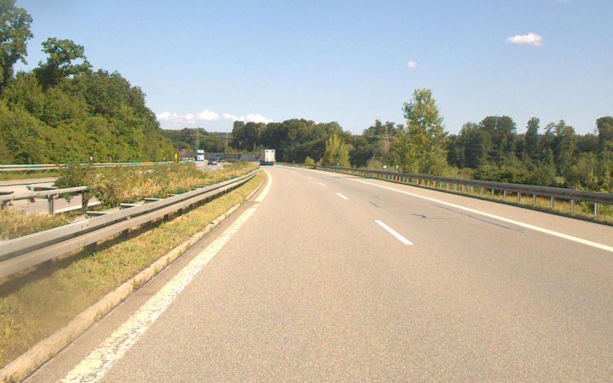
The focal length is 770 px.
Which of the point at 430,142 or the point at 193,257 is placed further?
the point at 430,142

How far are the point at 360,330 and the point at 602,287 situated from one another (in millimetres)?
4113

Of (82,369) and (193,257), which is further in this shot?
(193,257)

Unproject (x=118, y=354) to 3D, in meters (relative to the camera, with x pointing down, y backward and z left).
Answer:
(1.21, -6.08, 1.46)

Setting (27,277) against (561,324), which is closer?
(561,324)

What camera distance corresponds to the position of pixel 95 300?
785 cm

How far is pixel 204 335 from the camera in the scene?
22.2 feet

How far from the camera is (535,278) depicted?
10.1m

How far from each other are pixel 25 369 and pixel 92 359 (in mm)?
580

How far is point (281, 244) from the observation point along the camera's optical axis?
14.1m

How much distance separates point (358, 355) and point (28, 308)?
9.88 feet

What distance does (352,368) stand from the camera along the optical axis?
5.76m

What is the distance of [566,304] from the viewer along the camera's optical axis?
834cm

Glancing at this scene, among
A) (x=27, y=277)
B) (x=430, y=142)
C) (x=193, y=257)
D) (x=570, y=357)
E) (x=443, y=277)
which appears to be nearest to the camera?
(x=570, y=357)

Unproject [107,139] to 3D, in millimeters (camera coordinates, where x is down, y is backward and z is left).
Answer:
(-4788, -74706, 19290)

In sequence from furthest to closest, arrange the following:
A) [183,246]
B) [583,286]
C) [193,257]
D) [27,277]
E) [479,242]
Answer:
[479,242], [183,246], [193,257], [583,286], [27,277]

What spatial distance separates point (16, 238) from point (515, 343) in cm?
432

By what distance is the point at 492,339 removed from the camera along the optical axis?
6.66 metres

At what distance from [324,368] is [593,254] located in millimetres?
8603

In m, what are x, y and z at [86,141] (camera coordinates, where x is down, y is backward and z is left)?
(-4.35, -70.21, 20.07)

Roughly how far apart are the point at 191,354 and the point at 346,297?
114 inches

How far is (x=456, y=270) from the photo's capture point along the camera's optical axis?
10.9 m

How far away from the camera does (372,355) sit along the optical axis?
6.10 metres
